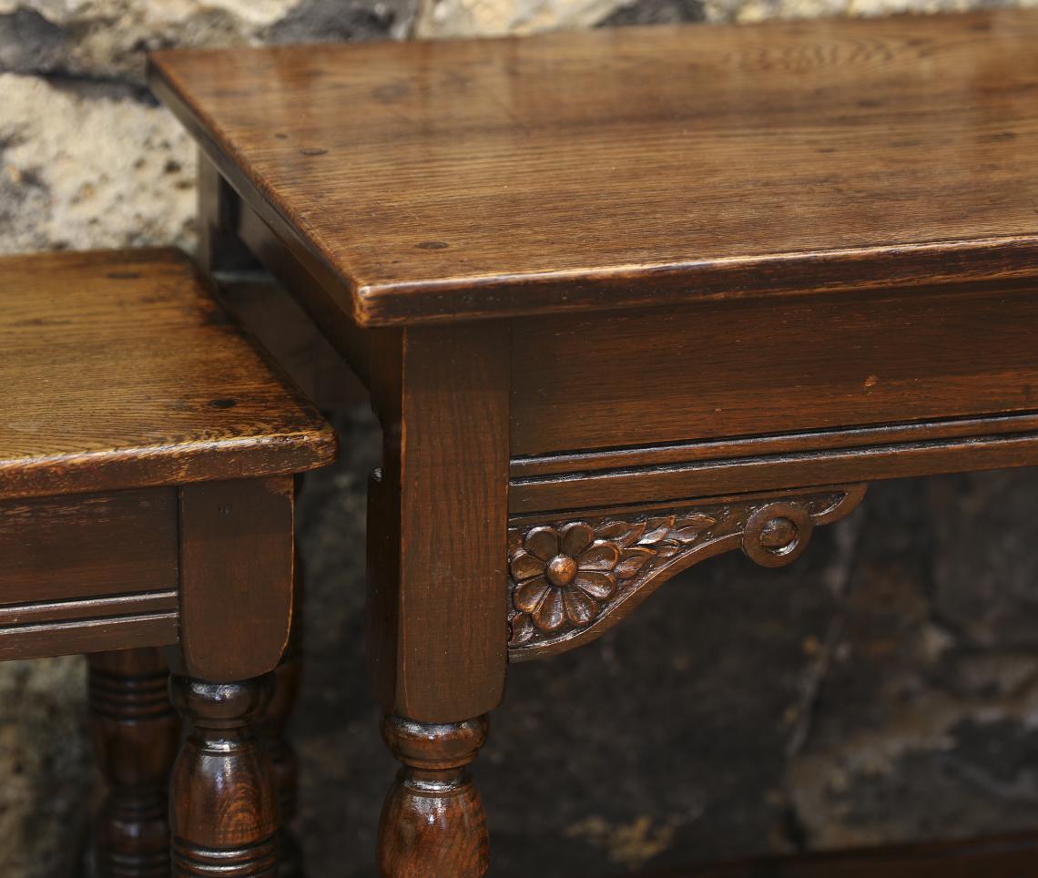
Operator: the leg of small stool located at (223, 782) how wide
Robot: 4 cm wide.
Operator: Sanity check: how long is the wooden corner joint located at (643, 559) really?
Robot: About 15 cm.
